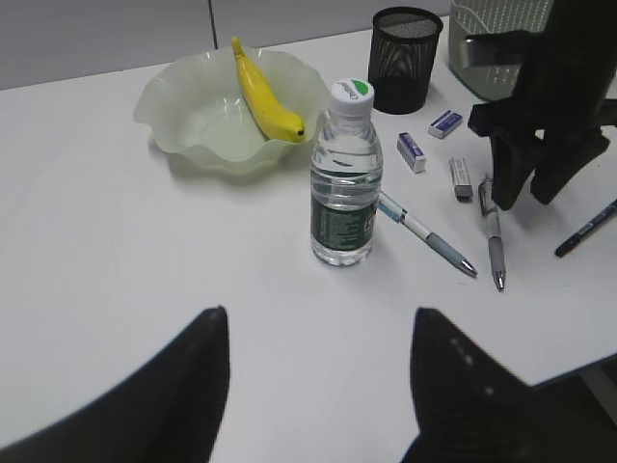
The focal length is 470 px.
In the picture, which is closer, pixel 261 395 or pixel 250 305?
pixel 261 395

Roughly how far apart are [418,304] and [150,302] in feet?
0.755

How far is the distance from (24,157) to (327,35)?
0.453 m

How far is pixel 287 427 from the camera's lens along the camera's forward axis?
33.9 centimetres

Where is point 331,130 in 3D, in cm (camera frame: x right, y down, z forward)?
(1.6, -6.0, 34.4)

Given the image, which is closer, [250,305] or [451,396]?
[451,396]

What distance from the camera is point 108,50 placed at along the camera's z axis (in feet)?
2.105

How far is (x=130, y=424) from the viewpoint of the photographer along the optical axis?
0.070 metres

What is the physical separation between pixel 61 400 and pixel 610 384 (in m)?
1.105

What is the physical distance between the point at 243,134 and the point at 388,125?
17.7cm

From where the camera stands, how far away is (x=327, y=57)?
2.278ft

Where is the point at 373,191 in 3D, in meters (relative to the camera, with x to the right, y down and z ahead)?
(0.051, -0.017, 0.372)

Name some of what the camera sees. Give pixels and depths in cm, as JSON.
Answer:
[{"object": "pen holder", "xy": [405, 58], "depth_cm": 54.6}]

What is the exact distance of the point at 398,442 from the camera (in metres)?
0.333

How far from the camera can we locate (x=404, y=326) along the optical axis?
0.394 metres

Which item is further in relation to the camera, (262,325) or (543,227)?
(543,227)

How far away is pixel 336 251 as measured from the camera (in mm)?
416

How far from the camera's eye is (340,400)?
35.2 cm
